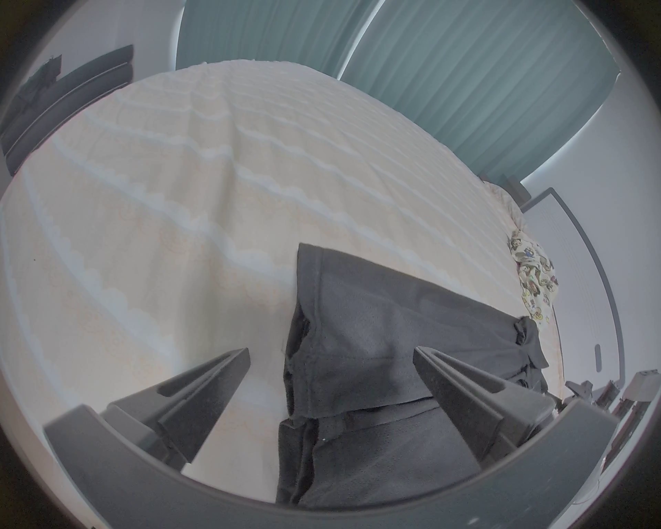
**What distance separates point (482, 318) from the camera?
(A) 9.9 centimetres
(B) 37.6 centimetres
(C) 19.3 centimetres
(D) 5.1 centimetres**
C

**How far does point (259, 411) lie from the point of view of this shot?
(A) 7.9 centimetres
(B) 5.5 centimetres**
A

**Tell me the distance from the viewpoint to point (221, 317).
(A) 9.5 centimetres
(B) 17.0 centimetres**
A

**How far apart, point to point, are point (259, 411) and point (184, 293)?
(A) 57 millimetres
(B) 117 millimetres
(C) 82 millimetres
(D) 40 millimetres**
C

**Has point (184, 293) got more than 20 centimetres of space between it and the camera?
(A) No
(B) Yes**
A

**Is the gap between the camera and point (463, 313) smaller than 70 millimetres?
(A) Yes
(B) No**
B

